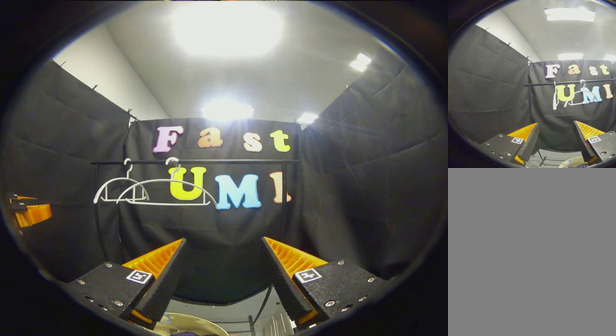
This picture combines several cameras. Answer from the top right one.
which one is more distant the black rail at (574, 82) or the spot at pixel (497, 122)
spot at pixel (497, 122)
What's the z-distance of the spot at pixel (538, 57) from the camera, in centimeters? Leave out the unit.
297.5
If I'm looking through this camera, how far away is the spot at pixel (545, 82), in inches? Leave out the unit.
52.0
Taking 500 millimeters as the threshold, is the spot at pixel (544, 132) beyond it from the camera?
yes
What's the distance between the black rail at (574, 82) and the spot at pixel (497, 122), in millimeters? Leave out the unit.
991
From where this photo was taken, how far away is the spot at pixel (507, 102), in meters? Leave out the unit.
0.983
